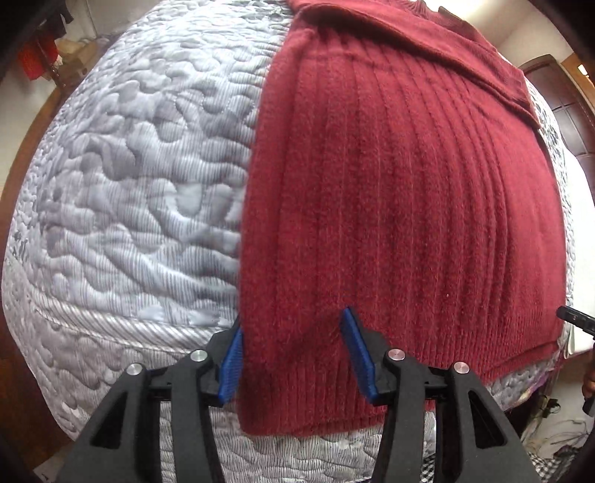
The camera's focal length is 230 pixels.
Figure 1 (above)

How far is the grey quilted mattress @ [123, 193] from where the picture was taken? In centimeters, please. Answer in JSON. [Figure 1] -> {"answer_cm": 10.2}
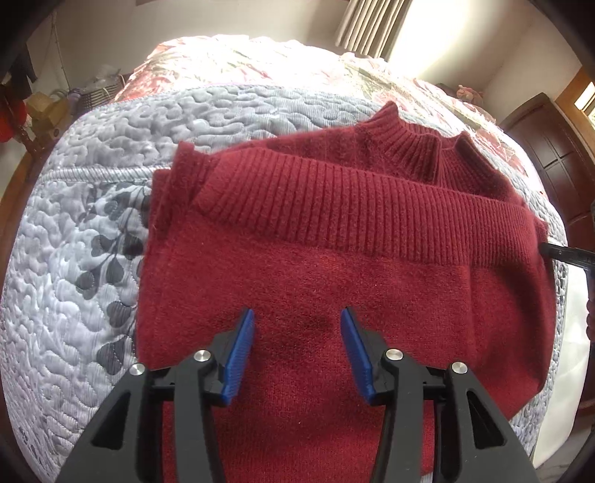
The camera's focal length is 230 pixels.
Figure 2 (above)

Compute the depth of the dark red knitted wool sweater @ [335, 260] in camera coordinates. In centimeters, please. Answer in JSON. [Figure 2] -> {"answer_cm": 14.5}
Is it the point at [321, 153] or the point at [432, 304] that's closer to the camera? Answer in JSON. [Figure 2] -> {"answer": "point at [432, 304]"}
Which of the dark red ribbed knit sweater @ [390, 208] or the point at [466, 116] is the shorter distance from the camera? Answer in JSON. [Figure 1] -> {"answer": "dark red ribbed knit sweater @ [390, 208]"}
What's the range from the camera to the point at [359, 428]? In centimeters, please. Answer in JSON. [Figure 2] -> {"answer_cm": 11.1}
